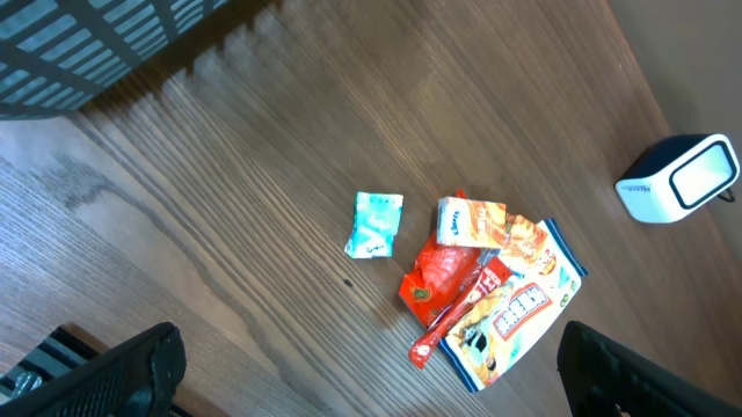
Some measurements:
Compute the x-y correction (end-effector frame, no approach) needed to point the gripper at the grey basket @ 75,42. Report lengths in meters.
left 0.161 metres; up 0.065 metres
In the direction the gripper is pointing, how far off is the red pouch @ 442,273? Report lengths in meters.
0.282 metres
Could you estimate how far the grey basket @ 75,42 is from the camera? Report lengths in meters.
0.203 metres
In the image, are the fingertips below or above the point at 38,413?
above
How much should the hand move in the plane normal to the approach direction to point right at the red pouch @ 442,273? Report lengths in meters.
right 0.081 metres; down 0.182 metres
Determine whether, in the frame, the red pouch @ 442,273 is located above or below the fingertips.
above
